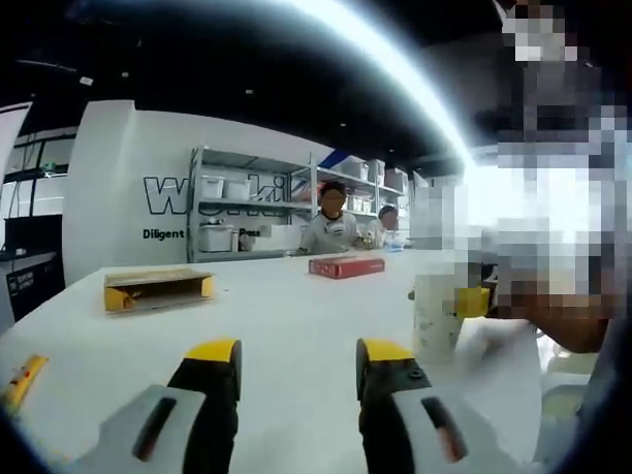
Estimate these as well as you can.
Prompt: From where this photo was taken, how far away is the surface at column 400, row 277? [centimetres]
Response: 65.9 centimetres

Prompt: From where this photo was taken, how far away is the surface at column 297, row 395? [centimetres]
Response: 14.9 centimetres

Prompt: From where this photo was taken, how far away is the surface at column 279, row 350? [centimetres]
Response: 22.8 centimetres

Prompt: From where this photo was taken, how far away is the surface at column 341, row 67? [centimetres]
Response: 186.3 centimetres

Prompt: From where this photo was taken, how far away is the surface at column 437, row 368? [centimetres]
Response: 16.7 centimetres

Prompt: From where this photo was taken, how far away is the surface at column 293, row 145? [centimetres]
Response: 340.4 centimetres

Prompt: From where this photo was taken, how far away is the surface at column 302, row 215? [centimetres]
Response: 337.4 centimetres

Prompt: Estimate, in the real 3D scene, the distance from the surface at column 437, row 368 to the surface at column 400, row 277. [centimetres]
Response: 51.4 centimetres

